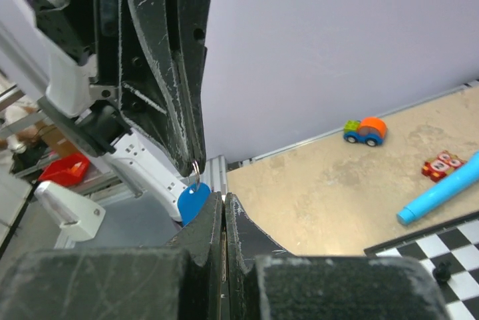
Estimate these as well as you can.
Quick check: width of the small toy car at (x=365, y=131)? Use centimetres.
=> 6.0
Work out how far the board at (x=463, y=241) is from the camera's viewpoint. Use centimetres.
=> 47.6
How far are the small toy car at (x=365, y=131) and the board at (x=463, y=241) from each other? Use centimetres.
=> 31.3
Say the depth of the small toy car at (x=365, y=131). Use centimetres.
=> 70.3
